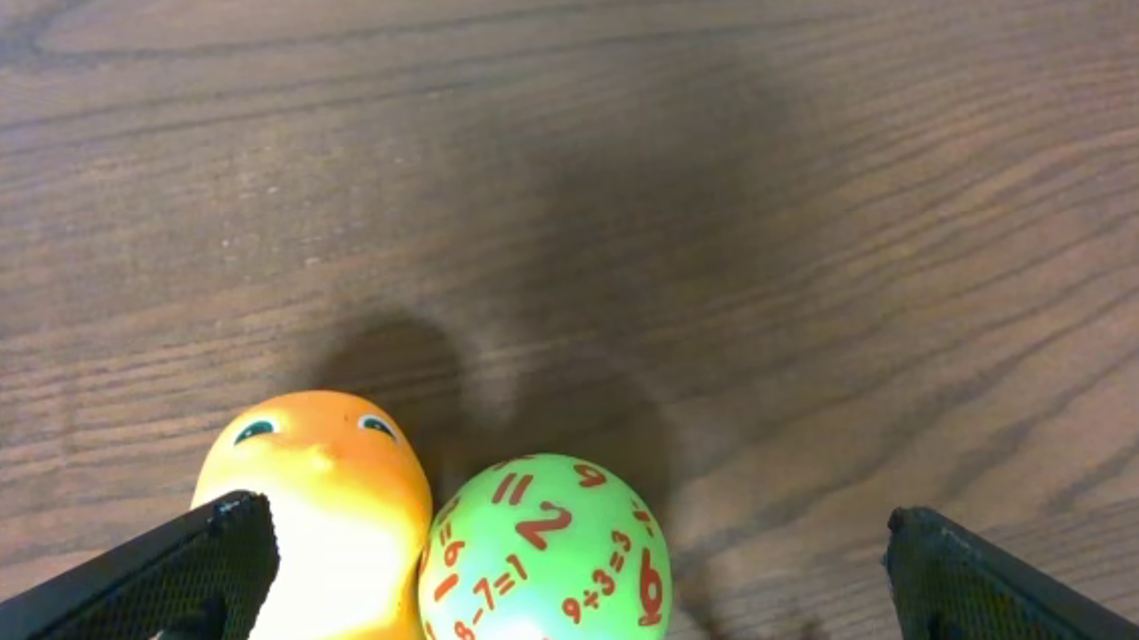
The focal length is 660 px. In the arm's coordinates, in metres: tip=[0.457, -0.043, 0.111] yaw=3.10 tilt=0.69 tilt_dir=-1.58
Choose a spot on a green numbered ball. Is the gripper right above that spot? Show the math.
Green numbered ball: at (544, 558)
Where the gripper would land: (582, 529)
Gap right in the image ≈ -0.009 m
Gap up in the image ≈ -0.005 m
Image right, in the arm's axes = (cos(yaw), sin(yaw)) = (cos(3.10), sin(3.10)) = (-0.999, 0.042)
Image up, in the arm's axes = (-sin(yaw), cos(yaw)) = (-0.042, -0.999)
Move = gap right * image right + gap up * image up = -0.009 * (-0.999, 0.042) + (-0.005) * (-0.042, -0.999) = (0.009, 0.005) m
Goal = tip + move = (0.457, -0.043) + (0.009, 0.005) = (0.466, -0.038) m
Length of the move = sqrt(0.009^2 + 0.005^2) = 0.010 m
Lined up (within 0.02 m)? 0.010 < 0.02, so yes
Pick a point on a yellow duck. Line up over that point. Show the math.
Yellow duck: at (314, 449)
Where the gripper would land: (582, 529)
Gap right in the image ≈ -0.064 m
Gap up in the image ≈ 0.018 m
Image right, in the arm's axes = (cos(yaw), sin(yaw)) = (cos(3.10), sin(3.10)) = (-0.999, 0.042)
Image up, in the arm's axes = (-sin(yaw), cos(yaw)) = (-0.042, -0.999)
Move = gap right * image right + gap up * image up = -0.064 * (-0.999, 0.042) + 0.018 * (-0.042, -0.999) = (0.063, -0.021) m
Goal = tip + move = (0.457, -0.043) + (0.063, -0.021) = (0.520, -0.064) m
Length of the move = sqrt(0.063^2 + (-0.021)^2) = 0.066 m
Already lined up (within 0.02 m)? 0.066 >= 0.02, so no
